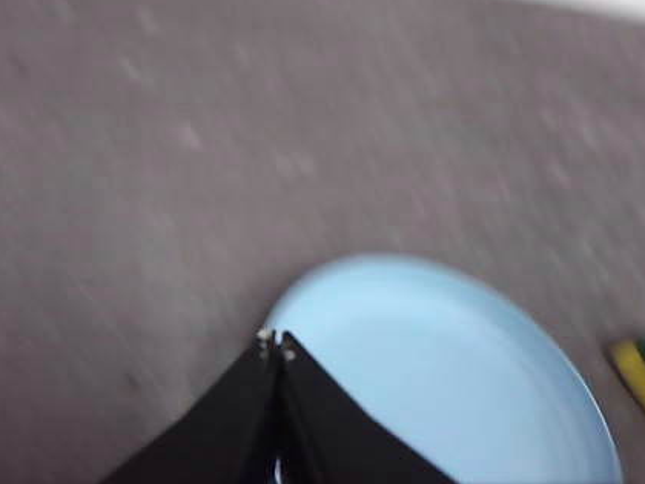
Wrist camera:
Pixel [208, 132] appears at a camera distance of four hundred seventy-four millimetres.
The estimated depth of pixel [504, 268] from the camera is four hundred eighty-five millimetres.
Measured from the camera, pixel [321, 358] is three hundred seventy-nine millimetres away.
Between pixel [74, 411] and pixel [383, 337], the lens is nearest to pixel [74, 411].
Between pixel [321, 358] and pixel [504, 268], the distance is one hundred sixty-nine millimetres.
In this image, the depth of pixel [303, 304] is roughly three hundred eighty-four millimetres.
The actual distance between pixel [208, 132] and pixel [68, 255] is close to one hundred forty-five millimetres.
